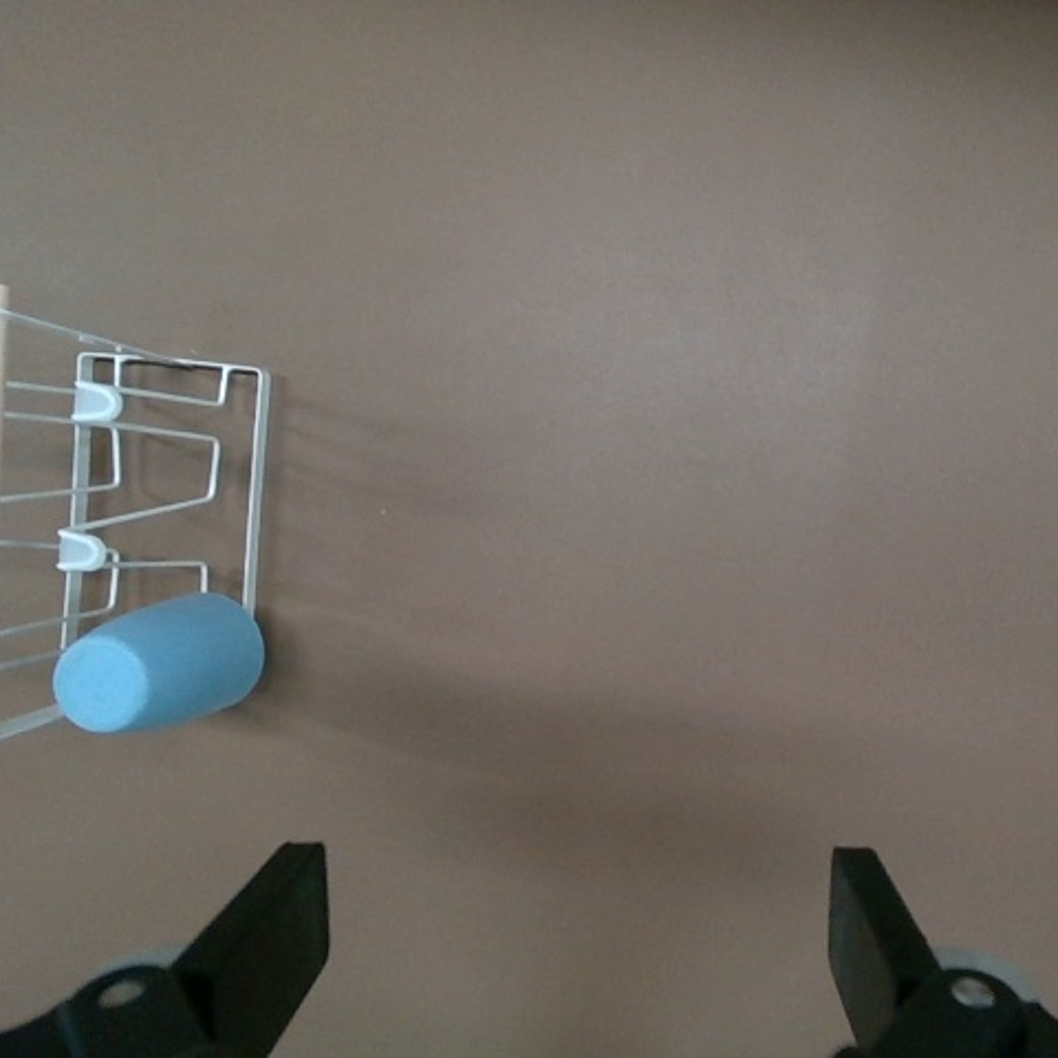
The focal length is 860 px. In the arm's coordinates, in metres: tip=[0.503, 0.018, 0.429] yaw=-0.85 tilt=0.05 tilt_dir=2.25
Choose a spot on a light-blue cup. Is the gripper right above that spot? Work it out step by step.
Light-blue cup: pixel (173, 662)
Spot straight below the gripper: (651, 575)
Error right in the picture ≈ -0.268 m
Error up in the picture ≈ -0.031 m
Picture right, in the arm's axes = (cos(yaw), sin(yaw)) = (cos(-0.85), sin(-0.85)) = (0.660, -0.751)
Picture up, in the arm's axes = (-sin(yaw), cos(yaw)) = (0.751, 0.660)
Move = error right × picture right + error up × picture up = -0.268 × (0.660, -0.751) + (-0.031) × (0.751, 0.660) = (-0.200, 0.181) m
Target = tip + move = (0.503, 0.018) + (-0.200, 0.181) = (0.303, 0.199) m
Distance to move = √((-0.200)² + 0.181²) = 0.270 m
Lined up (within 0.02 m)? 0.270 ≥ 0.02, so no
